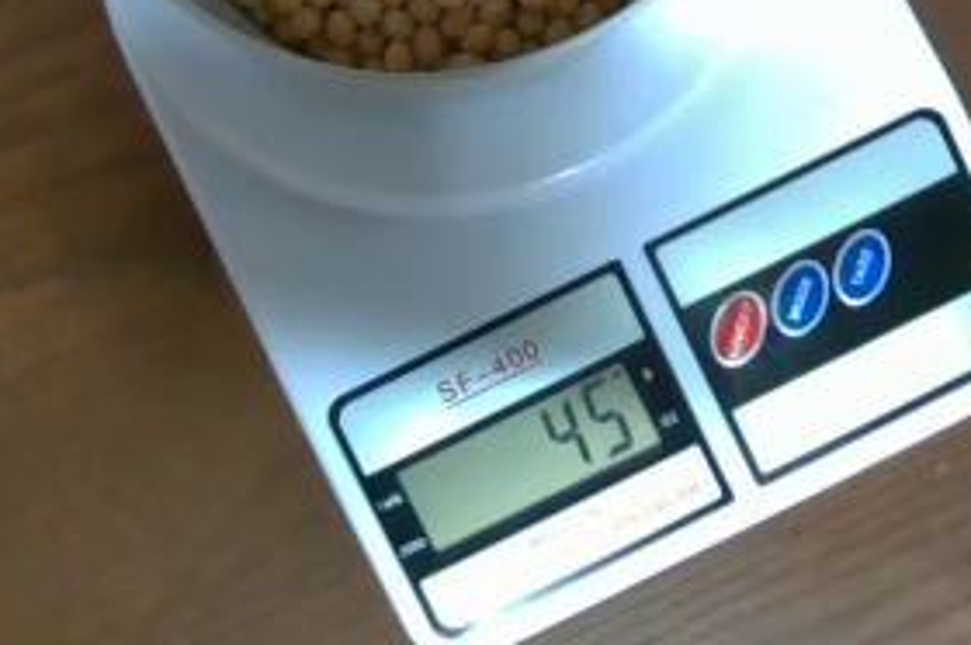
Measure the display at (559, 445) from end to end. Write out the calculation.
True size ~ 5.2 cm
Endpoints: (418, 516), (644, 403)
Size in the image = sqrt((644 - 418)**2 + (516 - 403)**2) = 253 px
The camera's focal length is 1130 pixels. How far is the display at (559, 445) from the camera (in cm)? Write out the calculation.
Distance = focal length * true size / size in the image = 1130 * 5.2 / 253 = 23.2 cm
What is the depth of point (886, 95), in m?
0.23
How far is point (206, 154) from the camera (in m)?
0.23
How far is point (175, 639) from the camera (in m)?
0.25
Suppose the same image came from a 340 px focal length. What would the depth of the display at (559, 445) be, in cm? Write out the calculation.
Distance = focal length * true size / size in the image = 340 * 5.2 / 253 = 7.0 cm
